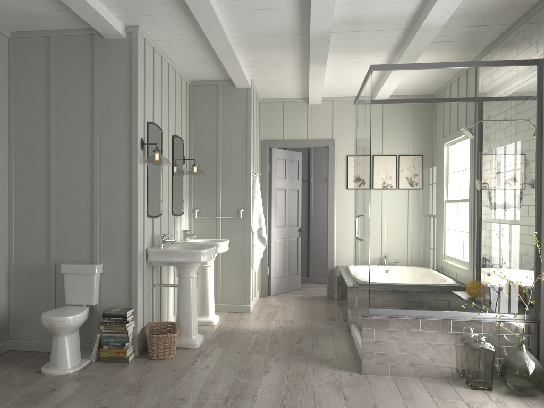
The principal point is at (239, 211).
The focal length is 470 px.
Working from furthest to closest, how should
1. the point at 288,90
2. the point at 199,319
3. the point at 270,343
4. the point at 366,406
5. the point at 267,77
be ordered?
the point at 288,90
the point at 267,77
the point at 199,319
the point at 270,343
the point at 366,406

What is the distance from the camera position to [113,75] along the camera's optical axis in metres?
3.97

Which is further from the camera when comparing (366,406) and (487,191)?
(487,191)

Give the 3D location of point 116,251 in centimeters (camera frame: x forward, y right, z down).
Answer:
(398, -104, 34)

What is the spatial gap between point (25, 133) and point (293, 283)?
14.4 feet

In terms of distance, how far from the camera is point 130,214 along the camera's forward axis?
3.96 metres

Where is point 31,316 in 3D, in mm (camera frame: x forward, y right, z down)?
(4104, -1820, 918)

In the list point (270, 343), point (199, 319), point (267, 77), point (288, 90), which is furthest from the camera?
point (288, 90)

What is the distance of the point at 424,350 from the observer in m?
3.51

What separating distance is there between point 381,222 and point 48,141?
113 inches

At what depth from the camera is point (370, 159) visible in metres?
3.59

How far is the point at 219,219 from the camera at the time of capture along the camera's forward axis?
5639mm

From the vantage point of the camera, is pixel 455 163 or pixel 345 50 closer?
pixel 455 163

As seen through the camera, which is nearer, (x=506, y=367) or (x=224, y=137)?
(x=506, y=367)

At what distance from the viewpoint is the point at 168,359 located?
3.91m

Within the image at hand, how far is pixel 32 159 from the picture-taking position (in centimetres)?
408

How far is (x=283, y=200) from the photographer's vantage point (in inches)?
270

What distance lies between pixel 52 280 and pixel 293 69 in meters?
3.28

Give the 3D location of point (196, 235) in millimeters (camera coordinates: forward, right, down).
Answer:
(5696, -520, 294)

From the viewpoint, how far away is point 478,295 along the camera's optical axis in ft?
11.5

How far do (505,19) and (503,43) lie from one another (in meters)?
0.37

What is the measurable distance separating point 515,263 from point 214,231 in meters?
3.22

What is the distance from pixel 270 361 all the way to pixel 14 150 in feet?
9.35
